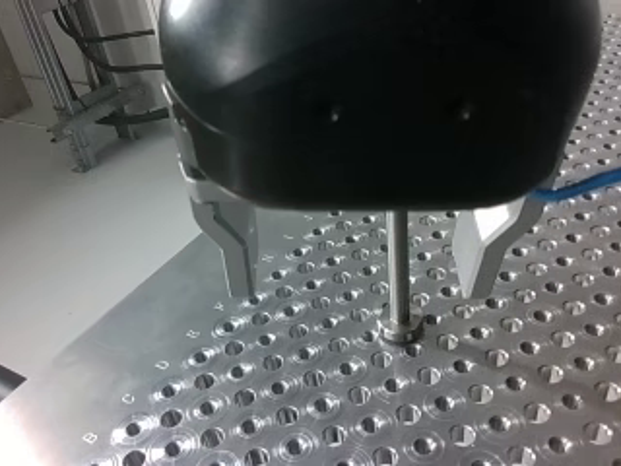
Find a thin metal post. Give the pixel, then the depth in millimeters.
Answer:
(398, 270), 229 millimeters

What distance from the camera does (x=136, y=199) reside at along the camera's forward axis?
1.76 meters

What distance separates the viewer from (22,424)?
9.09 inches

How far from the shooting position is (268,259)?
0.30 metres

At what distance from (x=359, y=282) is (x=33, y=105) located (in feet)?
8.37

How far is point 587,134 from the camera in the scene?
370 millimetres

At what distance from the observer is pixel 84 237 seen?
1620 millimetres

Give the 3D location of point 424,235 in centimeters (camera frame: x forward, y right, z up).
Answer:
(30.4, 5.9, -0.2)

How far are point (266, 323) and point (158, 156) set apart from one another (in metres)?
1.80

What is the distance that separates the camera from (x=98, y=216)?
1.71 m

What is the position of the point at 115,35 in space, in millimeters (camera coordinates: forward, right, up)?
(1909, -621, 627)

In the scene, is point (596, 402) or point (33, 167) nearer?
point (596, 402)

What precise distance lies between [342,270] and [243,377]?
0.08 meters

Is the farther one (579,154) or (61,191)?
(61,191)

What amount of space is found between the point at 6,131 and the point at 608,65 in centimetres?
234.1

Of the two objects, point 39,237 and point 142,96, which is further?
point 142,96

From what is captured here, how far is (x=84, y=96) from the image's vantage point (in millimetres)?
1915

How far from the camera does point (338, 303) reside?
0.27 meters
